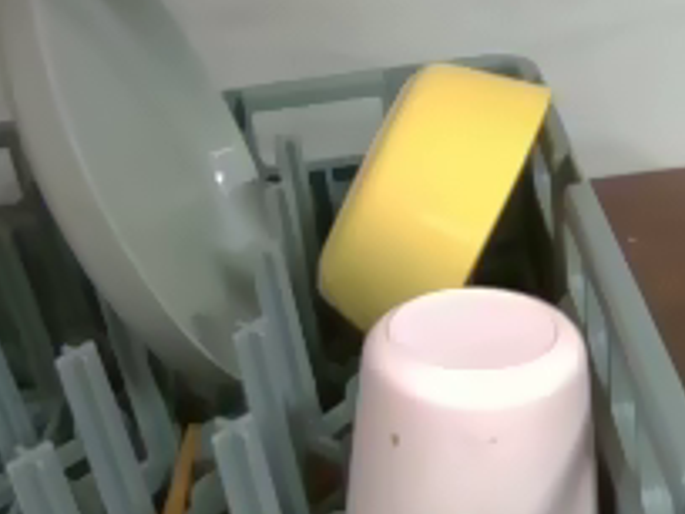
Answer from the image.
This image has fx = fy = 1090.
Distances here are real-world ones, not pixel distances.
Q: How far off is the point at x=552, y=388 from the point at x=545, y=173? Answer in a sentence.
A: Measured in 3D, the distance from the point at x=545, y=173 to the point at x=552, y=388 is 0.155 metres.
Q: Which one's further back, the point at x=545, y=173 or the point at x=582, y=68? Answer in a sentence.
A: Of the point at x=545, y=173 and the point at x=582, y=68, the one sitting further away is the point at x=582, y=68.
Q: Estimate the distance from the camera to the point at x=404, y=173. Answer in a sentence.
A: The distance between the camera and the point at x=404, y=173 comes out to 0.368 metres.
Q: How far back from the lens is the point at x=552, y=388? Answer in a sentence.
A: From the viewpoint of this photo, the point at x=552, y=388 is 0.259 metres away.
